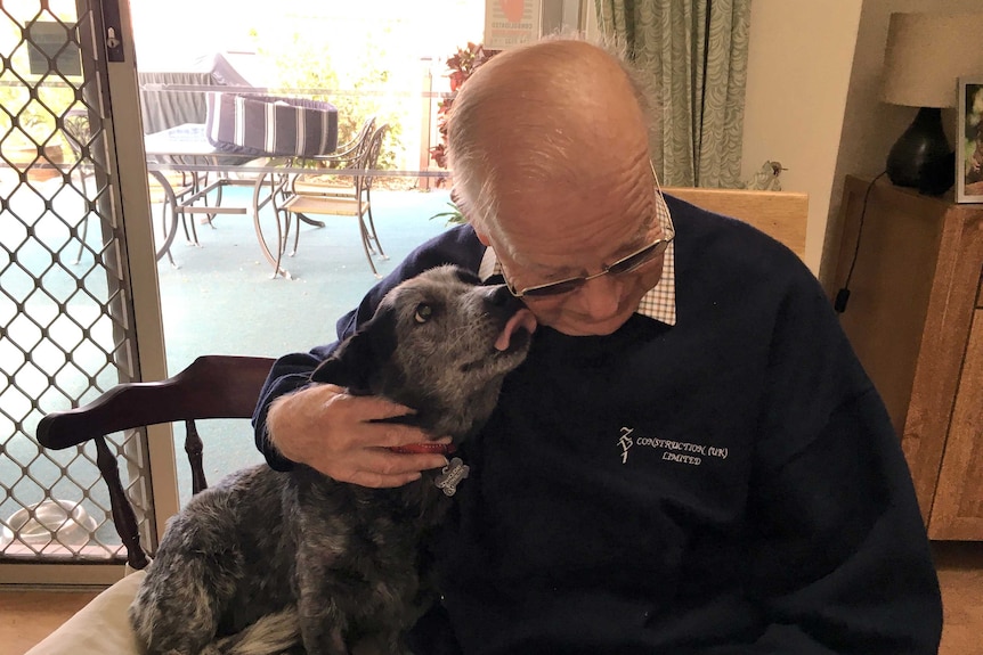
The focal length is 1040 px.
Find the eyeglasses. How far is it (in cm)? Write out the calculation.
Position in the image: (608, 269)
Edge pixels: (517, 296), (674, 237)
Span in pixels = sqrt((674 - 517)**2 + (296 - 237)**2) = 168 px
Real span ~ 13.5 cm
Depth = focal length * real span / span in pixels = 1040 * 13.5 / 168 = 83.6 cm
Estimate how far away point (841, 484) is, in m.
0.839
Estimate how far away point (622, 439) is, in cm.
87.8
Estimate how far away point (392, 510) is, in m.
0.914
